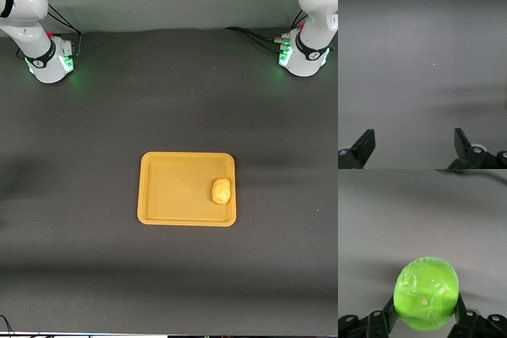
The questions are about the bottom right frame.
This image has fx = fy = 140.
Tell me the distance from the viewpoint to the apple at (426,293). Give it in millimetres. 109 mm
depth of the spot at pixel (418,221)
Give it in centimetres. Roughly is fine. 24 cm
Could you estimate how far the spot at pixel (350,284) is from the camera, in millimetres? 254 mm
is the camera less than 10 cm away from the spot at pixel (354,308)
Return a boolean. false
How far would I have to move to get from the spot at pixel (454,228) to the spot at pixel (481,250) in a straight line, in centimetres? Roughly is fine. 6 cm
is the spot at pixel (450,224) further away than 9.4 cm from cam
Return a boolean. true
